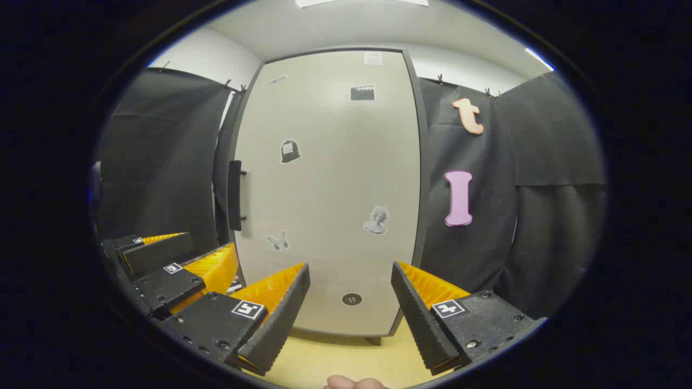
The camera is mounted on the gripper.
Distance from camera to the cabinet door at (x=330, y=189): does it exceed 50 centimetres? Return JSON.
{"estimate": false}

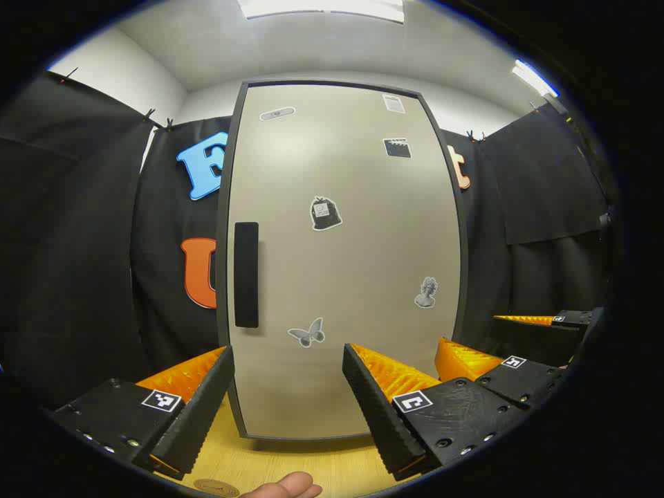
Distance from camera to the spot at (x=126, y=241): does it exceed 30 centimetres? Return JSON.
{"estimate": true}

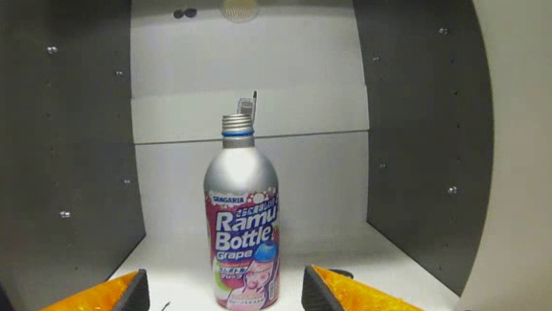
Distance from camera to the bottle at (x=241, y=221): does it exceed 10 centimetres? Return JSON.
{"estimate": true}

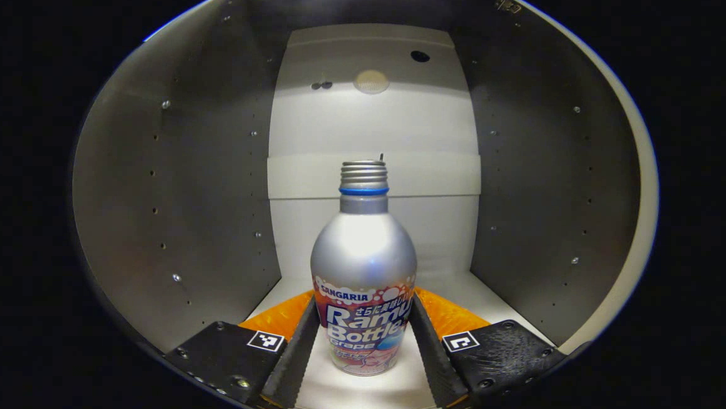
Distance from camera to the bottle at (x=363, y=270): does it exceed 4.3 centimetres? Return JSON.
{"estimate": true}

